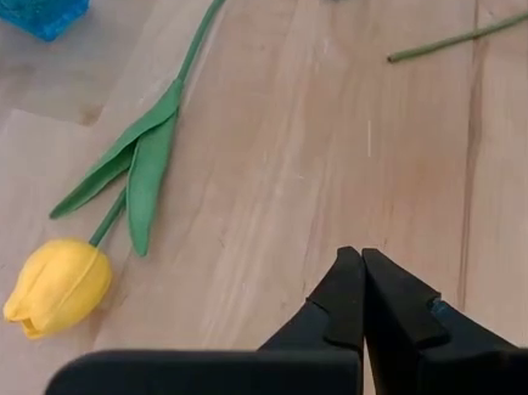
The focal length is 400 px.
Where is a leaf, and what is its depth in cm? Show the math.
Position in the image: (155, 144)
Edges: (129, 177), (160, 184)
Apparent span = sqrt((160 - 129)**2 + (184 - 177)**2) = 32 px
Actual span ~ 1.7 cm
Distance from the camera = focal length * actual span / apparent span = 400 * 1.7 / 32 = 21.2 cm
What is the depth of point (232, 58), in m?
0.269
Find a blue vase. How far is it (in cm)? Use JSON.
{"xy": [41, 5], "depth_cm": 22.9}
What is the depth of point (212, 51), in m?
0.268
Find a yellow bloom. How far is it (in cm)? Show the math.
Position in the image: (63, 283)
Edges: (25, 262), (88, 313)
Apparent span = sqrt((88 - 25)**2 + (313 - 262)**2) = 81 px
Actual span ~ 3.6 cm
Distance from the camera = focal length * actual span / apparent span = 400 * 3.6 / 81 = 17.8 cm
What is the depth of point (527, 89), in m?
0.302
